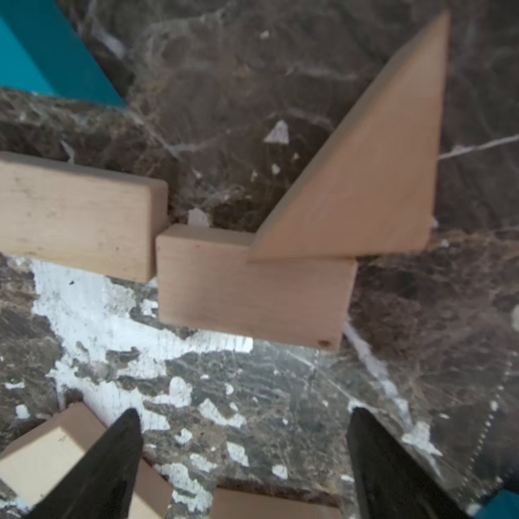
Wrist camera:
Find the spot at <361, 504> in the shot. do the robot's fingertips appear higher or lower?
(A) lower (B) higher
B
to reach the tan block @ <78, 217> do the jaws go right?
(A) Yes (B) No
B
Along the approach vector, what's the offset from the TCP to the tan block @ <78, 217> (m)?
0.022 m
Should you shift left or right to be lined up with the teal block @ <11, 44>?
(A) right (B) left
B
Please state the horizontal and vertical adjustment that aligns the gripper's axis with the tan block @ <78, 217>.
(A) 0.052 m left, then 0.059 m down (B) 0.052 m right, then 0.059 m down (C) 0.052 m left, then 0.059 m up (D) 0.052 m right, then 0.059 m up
C
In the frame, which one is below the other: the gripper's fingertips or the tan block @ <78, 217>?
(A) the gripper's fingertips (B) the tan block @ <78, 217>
A
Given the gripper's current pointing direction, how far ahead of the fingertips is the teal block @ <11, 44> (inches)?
0.4 in
